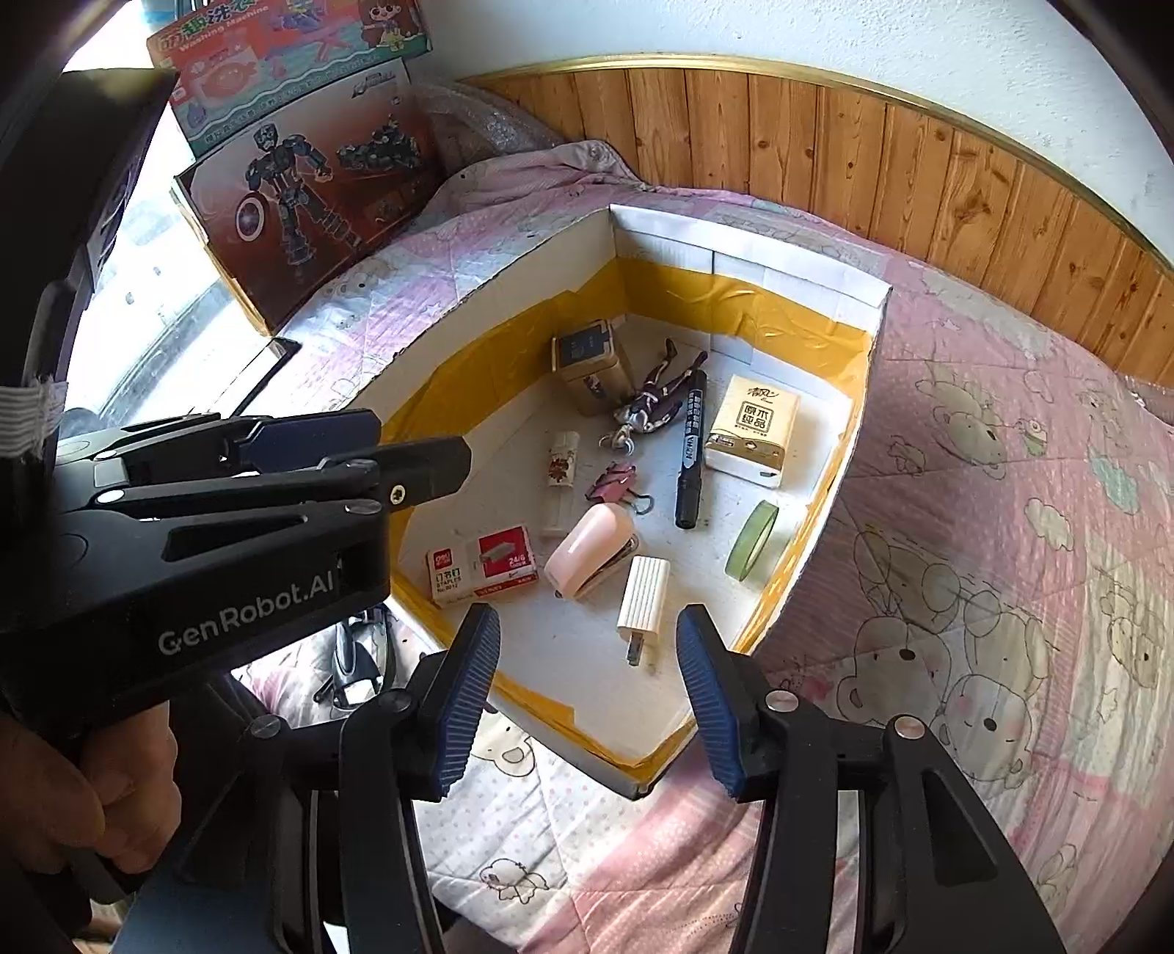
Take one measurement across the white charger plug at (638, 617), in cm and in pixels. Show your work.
Real span ≈ 6.0 cm
Edges: (628, 663), (653, 557)
Span in the image = √((653 − 628)² + (663 − 557)²) = 109 px
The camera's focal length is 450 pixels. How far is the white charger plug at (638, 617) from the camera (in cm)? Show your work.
Distance = focal length × real span ÷ span in the image = 450 × 6.0 ÷ 109 = 24.8 cm
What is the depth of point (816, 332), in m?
0.281
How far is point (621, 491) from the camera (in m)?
0.300
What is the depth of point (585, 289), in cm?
33.6
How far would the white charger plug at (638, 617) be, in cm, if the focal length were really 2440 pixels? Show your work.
Distance = focal length × real span ÷ span in the image = 2440 × 6.0 ÷ 109 = 134.3 cm
